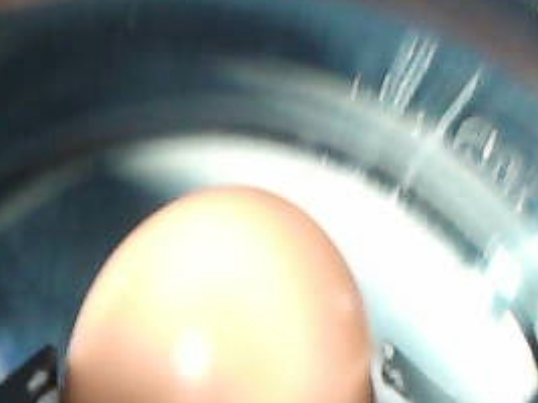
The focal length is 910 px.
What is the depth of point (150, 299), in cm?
11.8
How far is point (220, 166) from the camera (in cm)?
20.3
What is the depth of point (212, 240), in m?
0.122
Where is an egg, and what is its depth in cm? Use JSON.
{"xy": [216, 387], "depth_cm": 11.1}
